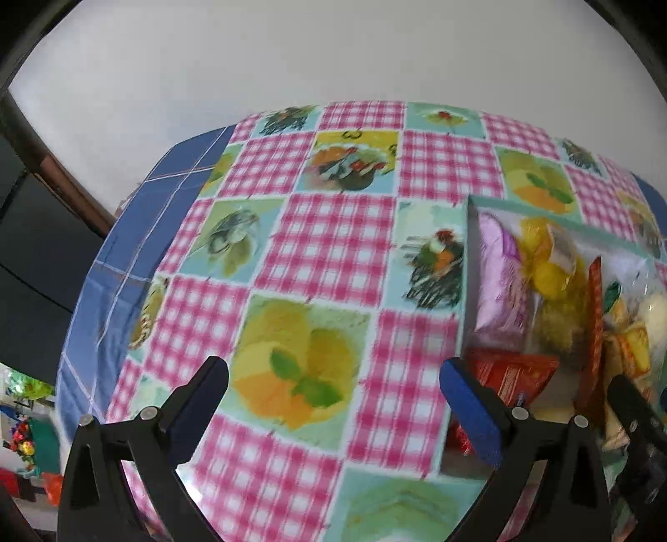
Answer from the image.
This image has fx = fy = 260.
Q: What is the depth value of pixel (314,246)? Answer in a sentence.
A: In camera coordinates, pixel (314,246) has a depth of 24.7 cm.
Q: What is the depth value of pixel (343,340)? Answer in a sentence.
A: In camera coordinates, pixel (343,340) has a depth of 20.1 cm.
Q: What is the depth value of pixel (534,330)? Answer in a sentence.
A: In camera coordinates, pixel (534,330) has a depth of 15.1 cm.
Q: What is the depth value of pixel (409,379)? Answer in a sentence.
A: In camera coordinates, pixel (409,379) has a depth of 17.6 cm.
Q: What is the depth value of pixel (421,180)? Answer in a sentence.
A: In camera coordinates, pixel (421,180) has a depth of 25.1 cm.
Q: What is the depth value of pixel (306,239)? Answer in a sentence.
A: In camera coordinates, pixel (306,239) has a depth of 25.4 cm.
